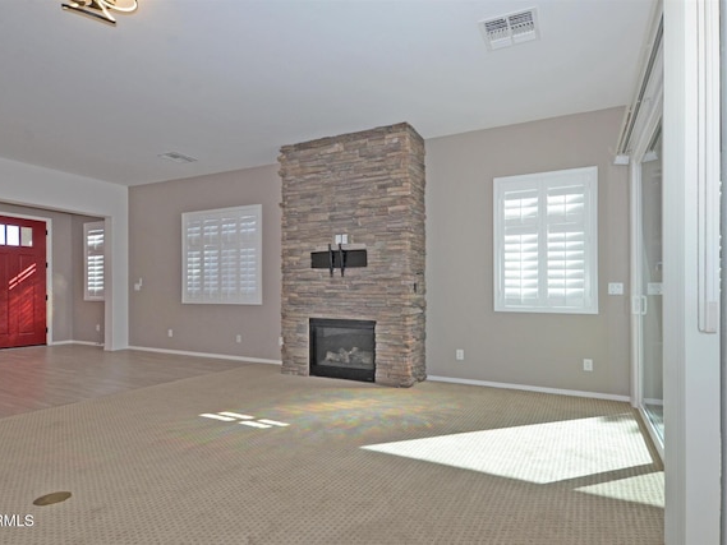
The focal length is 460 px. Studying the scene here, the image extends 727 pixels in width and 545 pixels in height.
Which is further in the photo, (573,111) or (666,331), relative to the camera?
(573,111)

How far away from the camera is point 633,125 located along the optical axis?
3.85 meters

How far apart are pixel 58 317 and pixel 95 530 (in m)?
8.35

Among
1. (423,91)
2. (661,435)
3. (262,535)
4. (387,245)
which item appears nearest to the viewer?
(262,535)

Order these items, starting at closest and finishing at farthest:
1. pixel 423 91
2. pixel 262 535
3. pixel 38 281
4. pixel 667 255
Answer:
1. pixel 667 255
2. pixel 262 535
3. pixel 423 91
4. pixel 38 281

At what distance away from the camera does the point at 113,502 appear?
2457 millimetres

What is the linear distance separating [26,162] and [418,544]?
24.6ft

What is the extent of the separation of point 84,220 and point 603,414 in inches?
374

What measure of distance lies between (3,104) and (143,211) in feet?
12.1

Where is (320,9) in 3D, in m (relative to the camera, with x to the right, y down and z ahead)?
(-0.29, -1.76, 3.11)

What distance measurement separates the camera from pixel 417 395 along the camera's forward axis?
488cm

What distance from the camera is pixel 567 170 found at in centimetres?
499

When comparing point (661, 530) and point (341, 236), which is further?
point (341, 236)

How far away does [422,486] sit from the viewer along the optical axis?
2699mm

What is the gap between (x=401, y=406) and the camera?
4.44 m

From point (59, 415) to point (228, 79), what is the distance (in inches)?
131

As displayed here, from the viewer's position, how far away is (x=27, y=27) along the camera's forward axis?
3.24 m

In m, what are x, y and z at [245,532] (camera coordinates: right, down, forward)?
(-0.56, 1.23, 2.18)

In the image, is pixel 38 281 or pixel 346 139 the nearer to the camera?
pixel 346 139

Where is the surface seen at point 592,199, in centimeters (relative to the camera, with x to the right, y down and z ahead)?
(235, -75, 485)

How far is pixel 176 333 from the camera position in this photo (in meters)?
7.76

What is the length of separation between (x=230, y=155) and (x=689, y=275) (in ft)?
19.7

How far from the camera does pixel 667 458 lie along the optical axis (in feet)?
5.96
